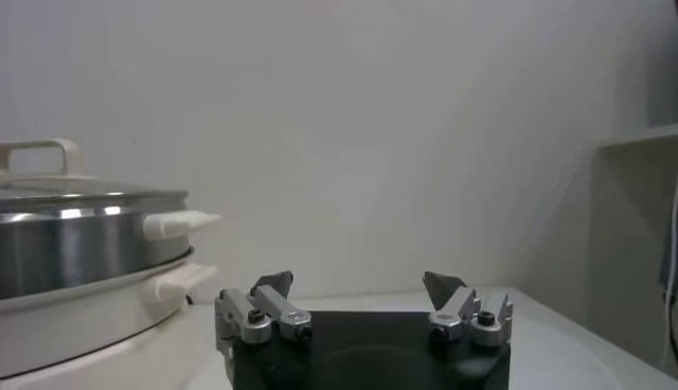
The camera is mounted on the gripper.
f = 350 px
Checking: how far is the spot at (290, 253) from my camera right now? Reply in plain English.

Depth: 70.1 centimeters.

Estimate how far from the lens the spot at (91, 89) is. Reply in plain English.

I'd estimate 68.1 centimeters.

depth of the spot at (283, 155)
Reply in plain English.

69.2 centimeters.

Give me the depth of the spot at (390, 214). Reply in plain English.

That's 70.3 centimeters.

